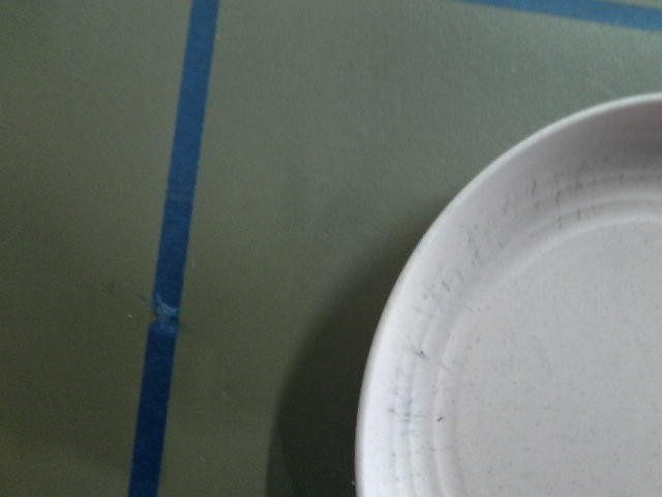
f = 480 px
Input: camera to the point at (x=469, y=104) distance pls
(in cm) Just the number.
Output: 18.4
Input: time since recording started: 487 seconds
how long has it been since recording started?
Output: 487 seconds
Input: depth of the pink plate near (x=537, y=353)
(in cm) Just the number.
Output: 16.8
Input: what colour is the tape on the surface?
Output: the tape is blue.
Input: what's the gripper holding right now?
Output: no gripper can be seen in the photo, so nothing is visibly being held.
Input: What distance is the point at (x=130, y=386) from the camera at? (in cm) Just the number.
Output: 16.7
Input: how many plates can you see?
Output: there's one plate, partly in view.
